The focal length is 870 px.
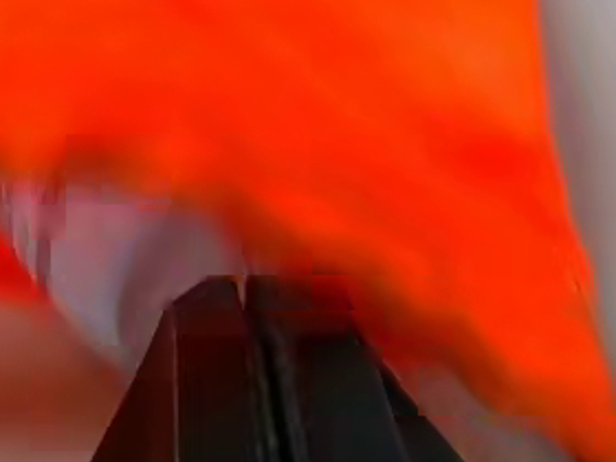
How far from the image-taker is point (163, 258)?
95 millimetres

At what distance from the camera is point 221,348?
7.3 centimetres

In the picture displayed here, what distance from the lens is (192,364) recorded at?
7.1cm

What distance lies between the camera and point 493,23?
0.461 feet

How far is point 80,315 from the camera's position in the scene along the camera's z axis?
10.2cm

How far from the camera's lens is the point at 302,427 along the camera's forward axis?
6.6 cm
